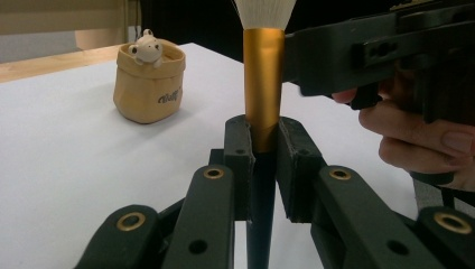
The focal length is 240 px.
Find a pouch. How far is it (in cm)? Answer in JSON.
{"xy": [148, 84], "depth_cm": 27.0}
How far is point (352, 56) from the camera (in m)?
0.099
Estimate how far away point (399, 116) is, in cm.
14.8
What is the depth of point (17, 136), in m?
0.238
